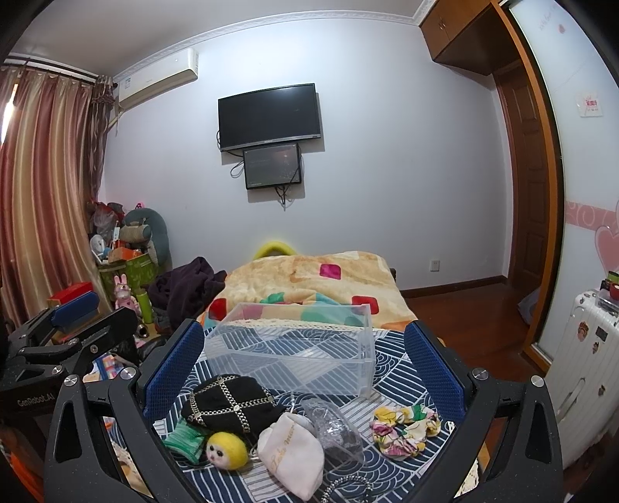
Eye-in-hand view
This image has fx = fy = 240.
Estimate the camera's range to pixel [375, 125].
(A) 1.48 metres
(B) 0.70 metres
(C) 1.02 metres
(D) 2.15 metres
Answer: (A) 1.48 metres
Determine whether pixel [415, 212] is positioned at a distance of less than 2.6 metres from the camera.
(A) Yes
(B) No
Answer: (A) Yes
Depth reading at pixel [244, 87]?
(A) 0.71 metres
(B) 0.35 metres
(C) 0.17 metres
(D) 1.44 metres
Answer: (D) 1.44 metres
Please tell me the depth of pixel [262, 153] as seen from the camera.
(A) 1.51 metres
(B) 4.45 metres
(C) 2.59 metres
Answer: (A) 1.51 metres
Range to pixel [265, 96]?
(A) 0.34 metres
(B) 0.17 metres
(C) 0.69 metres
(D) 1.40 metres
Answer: (D) 1.40 metres
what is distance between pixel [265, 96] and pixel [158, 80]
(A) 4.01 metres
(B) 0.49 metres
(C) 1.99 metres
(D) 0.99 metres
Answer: (D) 0.99 metres
